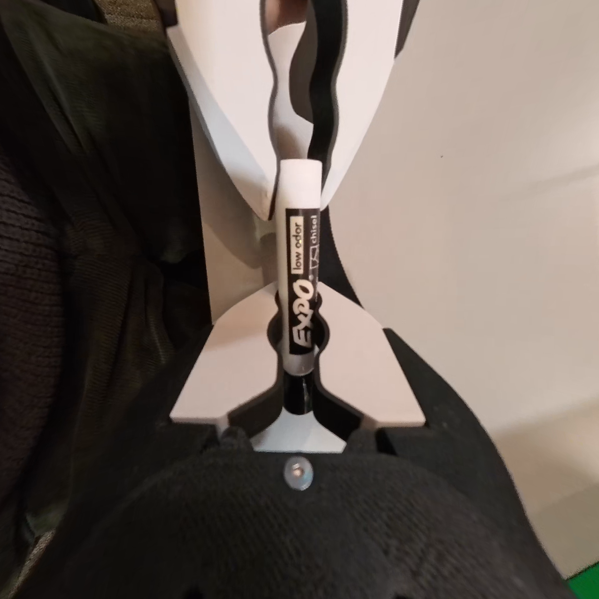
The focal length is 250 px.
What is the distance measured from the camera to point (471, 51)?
0.607ft

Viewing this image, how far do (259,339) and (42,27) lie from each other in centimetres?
28.7

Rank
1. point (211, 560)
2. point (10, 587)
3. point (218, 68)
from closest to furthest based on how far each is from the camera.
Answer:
point (211, 560), point (218, 68), point (10, 587)

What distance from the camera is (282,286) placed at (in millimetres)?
106

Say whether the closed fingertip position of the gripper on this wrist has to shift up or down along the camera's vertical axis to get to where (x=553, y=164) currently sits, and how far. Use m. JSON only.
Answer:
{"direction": "up", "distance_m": 0.102}

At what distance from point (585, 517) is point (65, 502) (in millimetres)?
417

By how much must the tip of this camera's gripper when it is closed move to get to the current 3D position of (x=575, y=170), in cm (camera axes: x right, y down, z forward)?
(22.7, -9.9, 6.1)

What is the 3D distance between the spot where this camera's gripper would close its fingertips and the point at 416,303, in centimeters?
9.0

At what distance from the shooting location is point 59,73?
181mm

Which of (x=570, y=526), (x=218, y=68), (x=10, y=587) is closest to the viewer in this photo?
(x=218, y=68)

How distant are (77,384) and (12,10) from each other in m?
0.268

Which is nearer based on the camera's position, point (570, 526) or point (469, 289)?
point (469, 289)

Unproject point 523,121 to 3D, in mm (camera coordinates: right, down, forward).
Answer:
(174, -138, 195)

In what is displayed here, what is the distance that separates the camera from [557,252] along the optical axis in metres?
0.204

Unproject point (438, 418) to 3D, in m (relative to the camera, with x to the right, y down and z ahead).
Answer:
(0.036, 0.031, 0.066)

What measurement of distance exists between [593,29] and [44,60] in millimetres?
428

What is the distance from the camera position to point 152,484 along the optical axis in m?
0.048

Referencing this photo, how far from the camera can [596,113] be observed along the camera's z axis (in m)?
0.210

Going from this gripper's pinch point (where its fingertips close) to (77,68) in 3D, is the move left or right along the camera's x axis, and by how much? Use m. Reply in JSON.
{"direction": "left", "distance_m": 0.164}

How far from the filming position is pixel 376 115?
171 mm

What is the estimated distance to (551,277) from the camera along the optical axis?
0.664ft

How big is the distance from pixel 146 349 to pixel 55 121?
17.4cm

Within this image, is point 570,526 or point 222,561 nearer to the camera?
point 222,561

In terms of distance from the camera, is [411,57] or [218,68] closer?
[218,68]

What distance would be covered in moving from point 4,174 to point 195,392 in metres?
0.148

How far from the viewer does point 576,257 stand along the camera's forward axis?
207 mm

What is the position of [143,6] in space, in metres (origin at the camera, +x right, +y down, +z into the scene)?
(-0.470, -0.886, 0.759)
